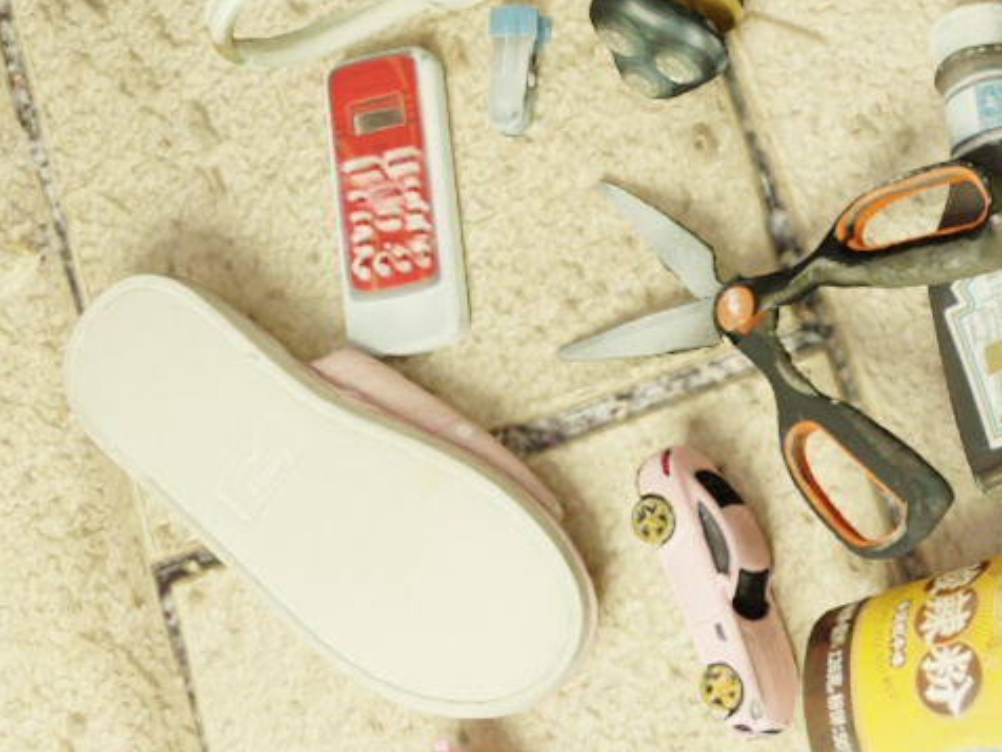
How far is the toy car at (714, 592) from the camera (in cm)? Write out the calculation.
Opposite edges: (666, 447), (783, 731)
Physical size ≈ 12.3 cm
Size in the image = √((783 - 666)² + (731 - 447)²) = 307 px
Focal length ≈ 1930 px
Depth = focal length · physical size / size in the image = 1930 · 12.3 / 307 = 77.3 cm
